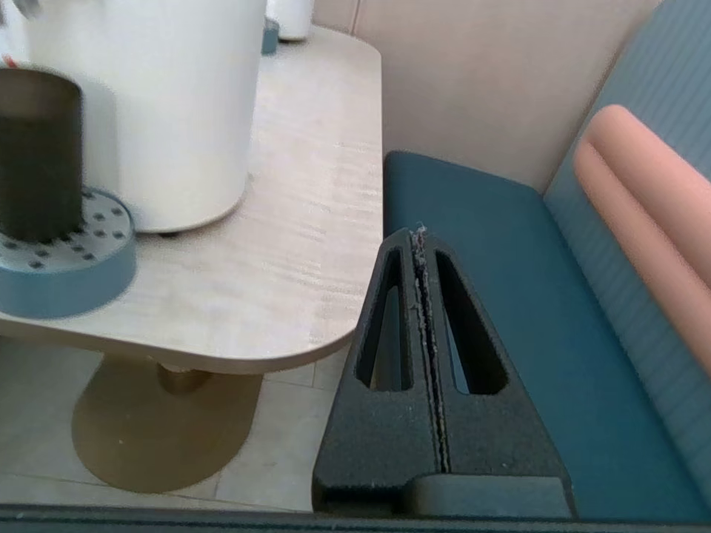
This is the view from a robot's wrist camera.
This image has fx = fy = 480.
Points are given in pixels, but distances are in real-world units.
Measure the straight-line distance from the spot at x=186, y=391 to the spot at x=109, y=403.
Around 16.5cm

What's the depth to the spot at x=686, y=197?
Around 89.5cm

Can you tell how far the spot at x=260, y=30 is from the camera?
Around 44.9cm

Need the farther of the spot at x=669, y=230 and the spot at x=330, y=332 from the camera.
The spot at x=669, y=230

which is nearer, the spot at x=103, y=323 or the spot at x=186, y=391
The spot at x=103, y=323

